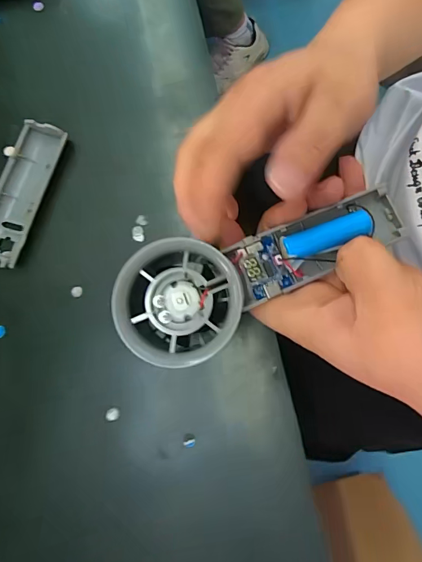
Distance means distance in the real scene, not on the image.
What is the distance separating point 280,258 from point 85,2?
0.295 meters

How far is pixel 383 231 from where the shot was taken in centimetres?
21.2

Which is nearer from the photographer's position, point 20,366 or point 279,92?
point 279,92

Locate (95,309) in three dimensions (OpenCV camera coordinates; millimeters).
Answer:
(-78, 15, 286)

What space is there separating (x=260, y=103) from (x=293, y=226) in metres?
0.066

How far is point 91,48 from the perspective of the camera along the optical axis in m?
0.312

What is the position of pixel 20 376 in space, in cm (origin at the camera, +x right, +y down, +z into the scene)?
(-12.4, 5.8, 28.9)

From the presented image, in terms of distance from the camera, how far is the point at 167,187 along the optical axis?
0.941 feet

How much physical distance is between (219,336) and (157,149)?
0.571ft

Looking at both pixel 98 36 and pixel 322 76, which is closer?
pixel 322 76

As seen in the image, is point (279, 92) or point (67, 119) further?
point (67, 119)

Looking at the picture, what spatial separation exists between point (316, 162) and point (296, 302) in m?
0.070

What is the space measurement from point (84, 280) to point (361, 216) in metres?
0.192

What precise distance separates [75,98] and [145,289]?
0.213m

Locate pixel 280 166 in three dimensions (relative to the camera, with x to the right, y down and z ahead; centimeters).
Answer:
(3.3, -5.5, 17.3)

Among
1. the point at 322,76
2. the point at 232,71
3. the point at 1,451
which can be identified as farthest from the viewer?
the point at 232,71

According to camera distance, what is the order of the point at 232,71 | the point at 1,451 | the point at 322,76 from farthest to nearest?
the point at 232,71 > the point at 1,451 > the point at 322,76

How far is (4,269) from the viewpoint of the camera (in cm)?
28.9

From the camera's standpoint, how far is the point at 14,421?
0.287 meters

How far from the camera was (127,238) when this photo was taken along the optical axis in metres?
0.287

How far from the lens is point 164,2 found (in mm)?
299

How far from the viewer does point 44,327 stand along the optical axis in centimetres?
28.8

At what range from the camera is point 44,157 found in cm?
29.3
